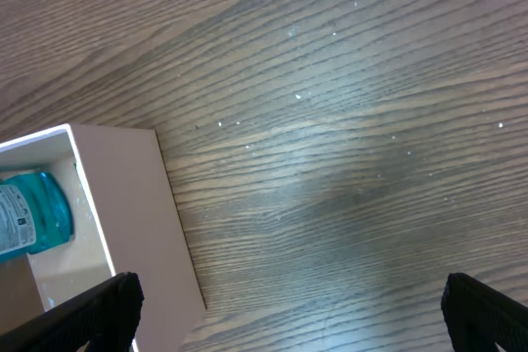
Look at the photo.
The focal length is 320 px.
end effector advance needed to reach the bottle - 0.166 m
